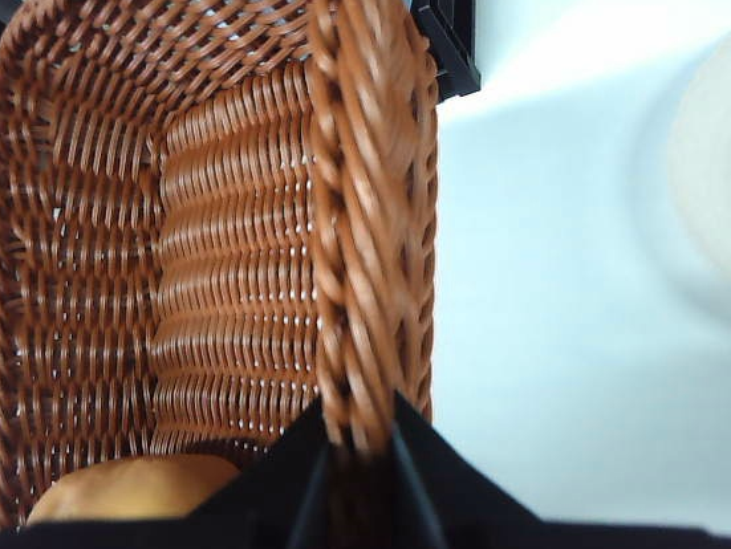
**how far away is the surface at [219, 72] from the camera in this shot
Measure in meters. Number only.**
0.223

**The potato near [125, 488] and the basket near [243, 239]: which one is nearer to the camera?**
potato

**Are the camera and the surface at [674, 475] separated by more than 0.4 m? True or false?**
false

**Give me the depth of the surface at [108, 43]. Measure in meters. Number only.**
0.217

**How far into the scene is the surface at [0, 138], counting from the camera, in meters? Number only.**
0.224

